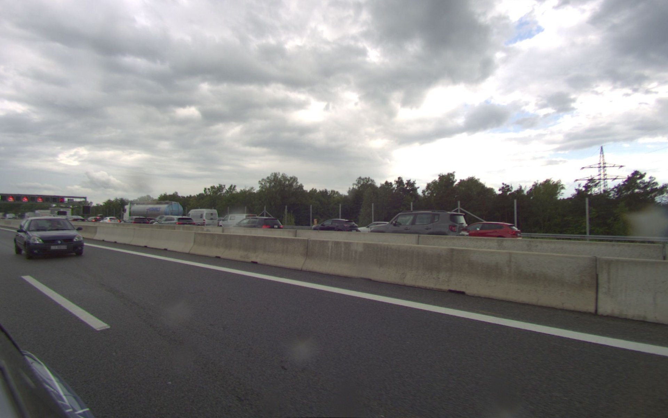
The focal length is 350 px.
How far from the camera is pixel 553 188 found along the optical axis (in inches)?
2297

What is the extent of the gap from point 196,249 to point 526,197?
60.7 m

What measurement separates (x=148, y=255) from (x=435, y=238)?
10.3 m

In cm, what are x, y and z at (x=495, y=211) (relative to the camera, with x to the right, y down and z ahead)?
(3123, 66, 6503)

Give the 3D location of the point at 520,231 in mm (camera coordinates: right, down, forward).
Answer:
(10150, 1227, 18396)

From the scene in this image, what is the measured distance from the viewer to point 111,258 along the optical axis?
1192cm

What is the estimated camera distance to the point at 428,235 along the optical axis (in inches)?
448

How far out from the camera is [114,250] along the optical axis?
48.8 ft

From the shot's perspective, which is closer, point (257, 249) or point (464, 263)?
point (464, 263)

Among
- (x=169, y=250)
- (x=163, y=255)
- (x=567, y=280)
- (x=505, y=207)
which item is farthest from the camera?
(x=505, y=207)

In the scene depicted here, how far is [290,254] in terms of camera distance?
30.6 ft

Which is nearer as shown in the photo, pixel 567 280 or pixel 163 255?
pixel 567 280

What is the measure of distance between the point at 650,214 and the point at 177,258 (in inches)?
2543

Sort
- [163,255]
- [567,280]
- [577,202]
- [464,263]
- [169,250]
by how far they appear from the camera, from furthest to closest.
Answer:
[577,202]
[169,250]
[163,255]
[464,263]
[567,280]

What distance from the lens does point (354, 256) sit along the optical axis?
7961 millimetres

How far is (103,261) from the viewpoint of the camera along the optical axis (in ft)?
37.0

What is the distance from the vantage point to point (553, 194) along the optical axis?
58463 millimetres

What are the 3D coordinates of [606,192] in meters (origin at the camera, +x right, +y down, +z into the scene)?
(51.86, -2.80, 64.84)

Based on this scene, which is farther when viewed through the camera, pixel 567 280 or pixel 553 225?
pixel 553 225

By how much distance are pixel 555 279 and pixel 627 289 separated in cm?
84

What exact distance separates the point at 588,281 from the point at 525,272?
0.82 metres

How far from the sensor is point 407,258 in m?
7.04

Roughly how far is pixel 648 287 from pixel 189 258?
11.7 m
